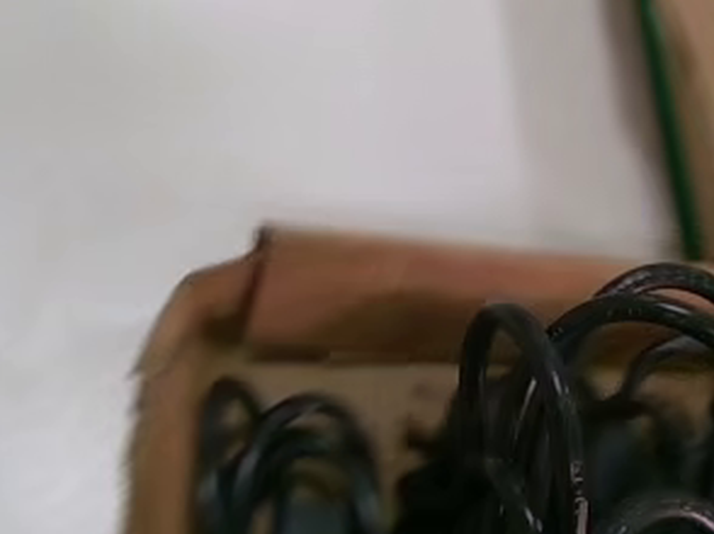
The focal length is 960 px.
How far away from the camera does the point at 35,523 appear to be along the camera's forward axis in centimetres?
28.8

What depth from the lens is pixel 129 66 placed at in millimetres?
360

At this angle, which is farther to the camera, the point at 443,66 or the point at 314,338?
the point at 443,66

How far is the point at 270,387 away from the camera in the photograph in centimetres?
30.6

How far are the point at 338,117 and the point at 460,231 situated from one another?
2.52 inches

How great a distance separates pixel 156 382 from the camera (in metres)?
0.27

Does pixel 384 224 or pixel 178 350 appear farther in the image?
pixel 384 224

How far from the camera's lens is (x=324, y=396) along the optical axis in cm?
29.3

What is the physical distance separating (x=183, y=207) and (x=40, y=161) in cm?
4.9

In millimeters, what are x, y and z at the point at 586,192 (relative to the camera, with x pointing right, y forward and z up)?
(92, 373, 30)

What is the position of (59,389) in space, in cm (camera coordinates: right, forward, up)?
(-9.0, 30.6, -3.8)

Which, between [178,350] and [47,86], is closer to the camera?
[178,350]

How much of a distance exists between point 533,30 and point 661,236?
0.348ft

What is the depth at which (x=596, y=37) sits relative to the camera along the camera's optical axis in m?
0.41

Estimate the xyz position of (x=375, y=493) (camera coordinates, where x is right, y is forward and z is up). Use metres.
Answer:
(0.006, 0.286, -0.068)

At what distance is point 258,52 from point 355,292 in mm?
129

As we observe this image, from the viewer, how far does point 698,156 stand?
34.3 cm

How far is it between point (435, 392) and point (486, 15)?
17.4 centimetres

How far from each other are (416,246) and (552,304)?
5.5 cm

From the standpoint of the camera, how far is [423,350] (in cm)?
31.5

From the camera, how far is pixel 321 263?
27.7 cm
